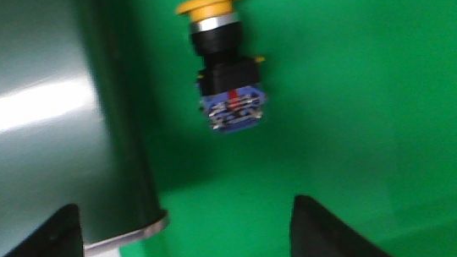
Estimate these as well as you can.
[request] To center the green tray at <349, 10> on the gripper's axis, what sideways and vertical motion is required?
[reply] To center the green tray at <349, 10> on the tool axis, the gripper moves 3.9 in to the right and 1.7 in up.
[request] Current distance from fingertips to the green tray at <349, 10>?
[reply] The green tray at <349, 10> sits 7.9 in from the gripper's fingertips.
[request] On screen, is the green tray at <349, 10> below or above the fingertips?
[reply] In the photo, the green tray at <349, 10> is above the fingertips.
